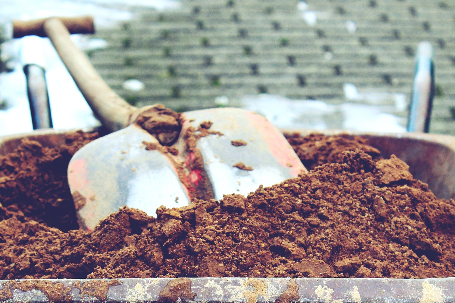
(1) What is the longest measurement of the wooden crossbar grip seen at column 40, row 31? Answer in inches.
Solution: Around 5.3 inches, longest side.
(2) Which is at less depth: the wooden crossbar grip seen at column 40, row 31 or the shovel?
Solution: The shovel, I think.
